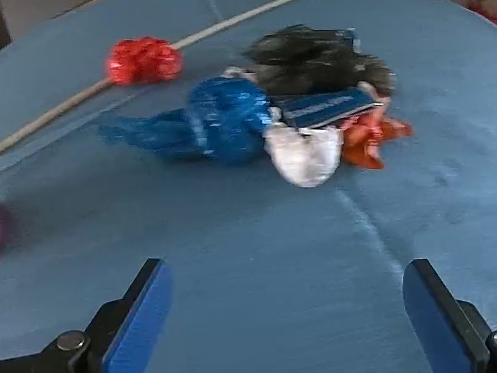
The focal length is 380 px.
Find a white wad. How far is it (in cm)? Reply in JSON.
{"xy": [305, 156], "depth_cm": 24.7}
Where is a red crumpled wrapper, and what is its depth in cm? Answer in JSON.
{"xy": [145, 61], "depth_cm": 34.4}
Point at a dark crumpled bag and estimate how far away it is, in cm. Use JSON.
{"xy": [317, 60], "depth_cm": 30.1}
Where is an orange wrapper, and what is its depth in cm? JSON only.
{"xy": [372, 140], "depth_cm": 29.3}
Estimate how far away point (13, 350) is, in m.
0.175
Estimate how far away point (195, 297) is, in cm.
21.6
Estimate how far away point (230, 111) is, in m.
0.256
